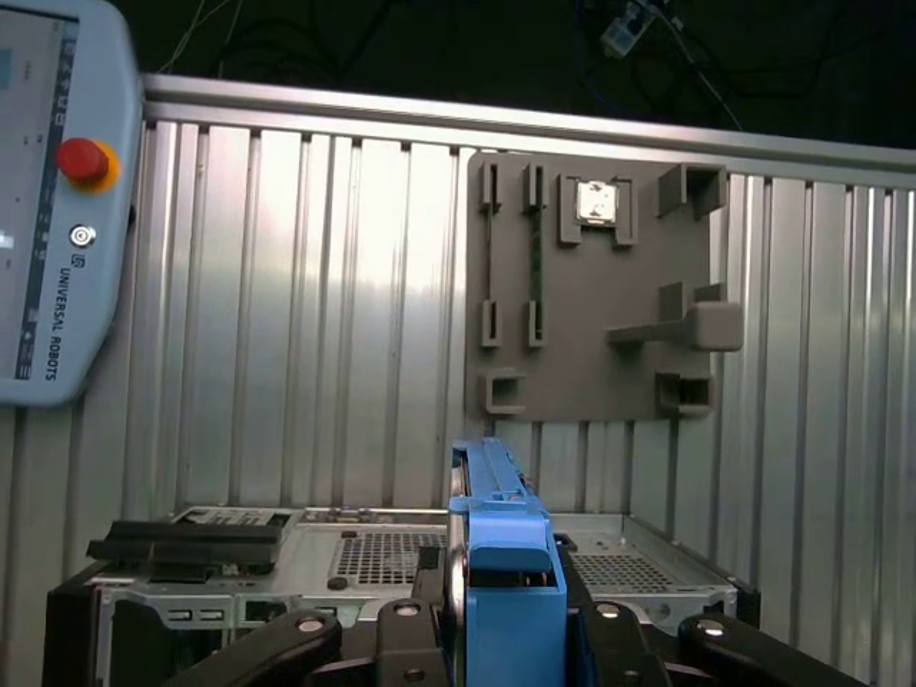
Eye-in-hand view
Q1. For my lab report, what is the width of the grey holder plate near 598,318?
A1. around 7.9 in

